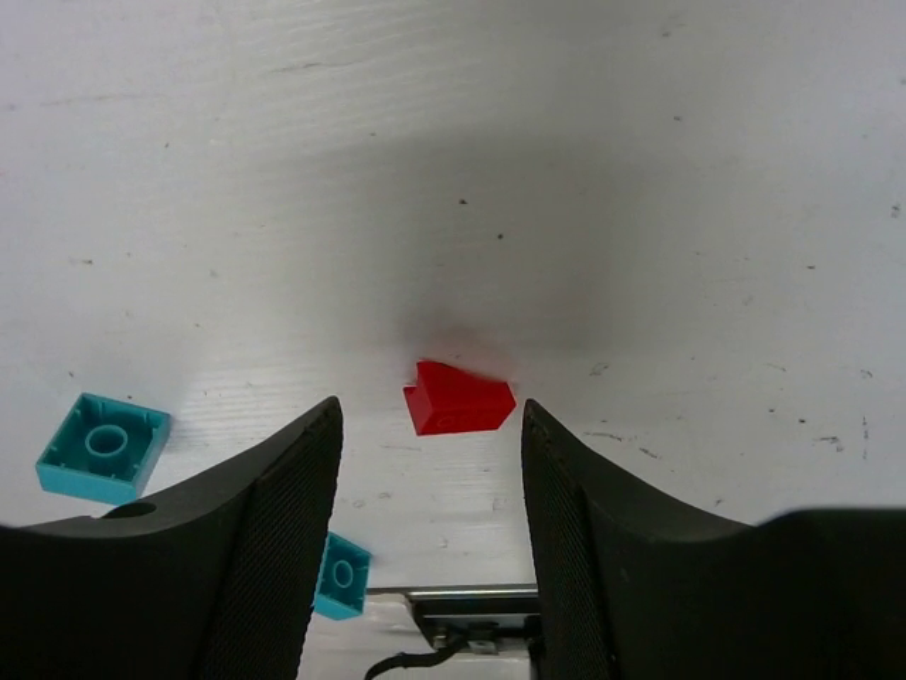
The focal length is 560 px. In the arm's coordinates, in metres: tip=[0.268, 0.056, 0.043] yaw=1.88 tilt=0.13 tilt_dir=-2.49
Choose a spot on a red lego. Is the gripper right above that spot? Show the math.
Red lego: at (455, 400)
Spot straight below the gripper: (438, 325)
Offset right in the image ≈ 0.006 m
Offset up in the image ≈ -0.022 m
Image right, in the arm's axes = (cos(yaw), sin(yaw)) = (cos(1.88), sin(1.88)) = (-0.304, 0.953)
Image up, in the arm's axes = (-sin(yaw), cos(yaw)) = (-0.953, -0.304)
Move = offset right × image right + offset up × image up = 0.006 × (-0.304, 0.953) + (-0.022) × (-0.953, -0.304) = (0.019, 0.012) m
Goal = tip + move = (0.268, 0.056) + (0.019, 0.012) = (0.287, 0.068) m
Distance to move = √(0.019² + 0.012²) = 0.022 m
Lined up (within 0.02 m)? 0.022 ≥ 0.02, so no
